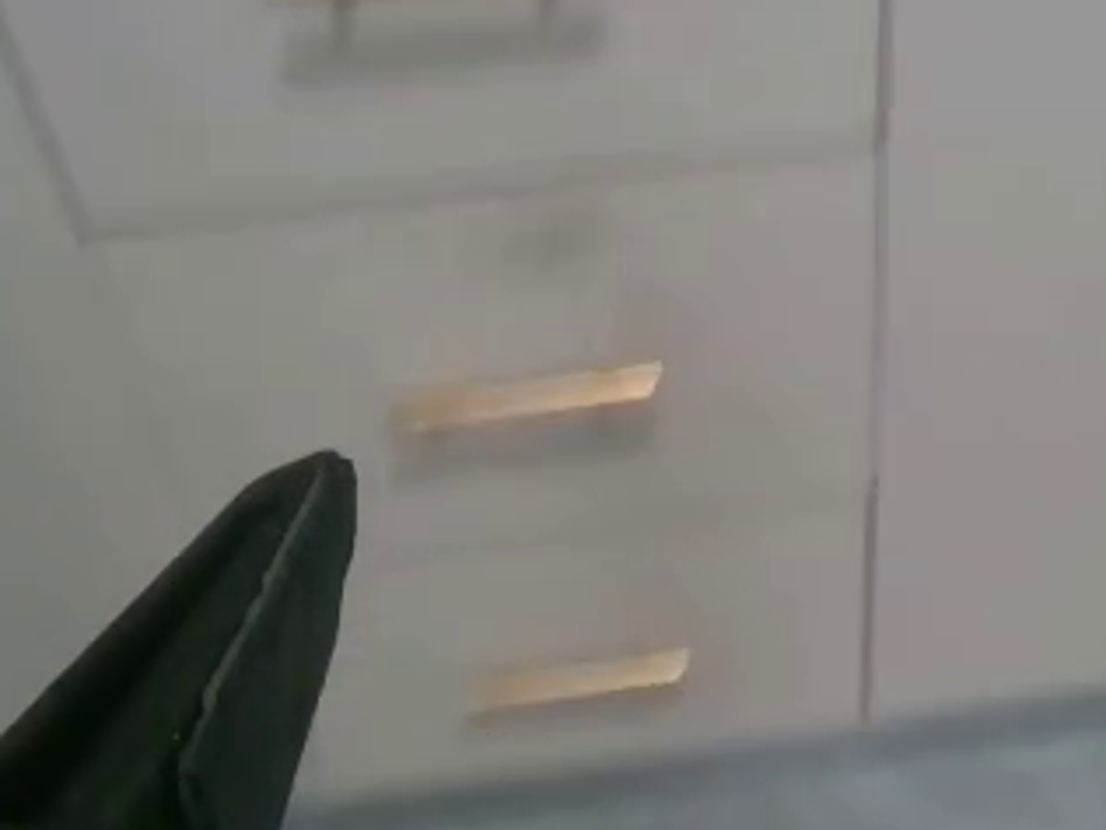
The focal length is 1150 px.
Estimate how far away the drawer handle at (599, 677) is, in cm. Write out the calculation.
True size ≈ 15.6 cm
Edge pixels: (475, 696), (686, 664)
Size in the image = √((686 - 475)² + (696 - 664)²) = 213 px
Depth = focal length × true size / size in the image = 1150 × 15.6 / 213 = 84.2 cm
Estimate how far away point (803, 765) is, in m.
0.953
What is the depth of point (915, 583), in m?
0.831
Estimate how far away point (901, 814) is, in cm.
91.7
